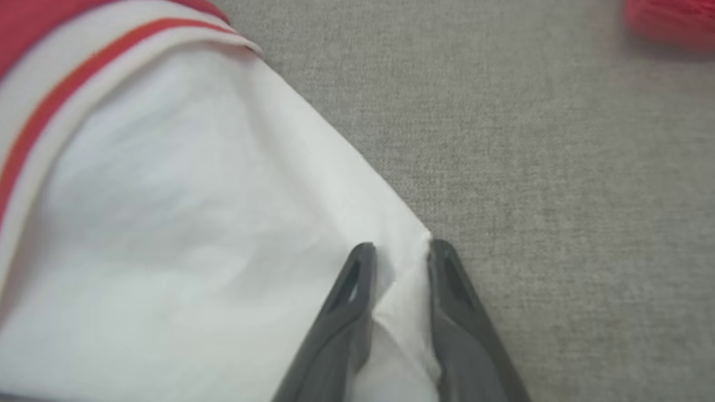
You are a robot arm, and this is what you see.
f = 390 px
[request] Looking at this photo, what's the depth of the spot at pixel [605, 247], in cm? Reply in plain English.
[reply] The range from the camera to the spot at pixel [605, 247] is 7.8 cm.
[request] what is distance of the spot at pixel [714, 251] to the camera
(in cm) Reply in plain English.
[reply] The depth of the spot at pixel [714, 251] is 7.2 cm.
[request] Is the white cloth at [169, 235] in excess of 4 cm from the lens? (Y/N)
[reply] Y
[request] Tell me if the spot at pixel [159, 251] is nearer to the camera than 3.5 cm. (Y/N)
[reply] N
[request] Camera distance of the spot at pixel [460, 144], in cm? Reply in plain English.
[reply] The camera sees the spot at pixel [460, 144] at a depth of 9.7 cm.
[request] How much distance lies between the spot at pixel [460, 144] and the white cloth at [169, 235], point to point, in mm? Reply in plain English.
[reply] A straight line from the spot at pixel [460, 144] to the white cloth at [169, 235] would be 69 mm long.
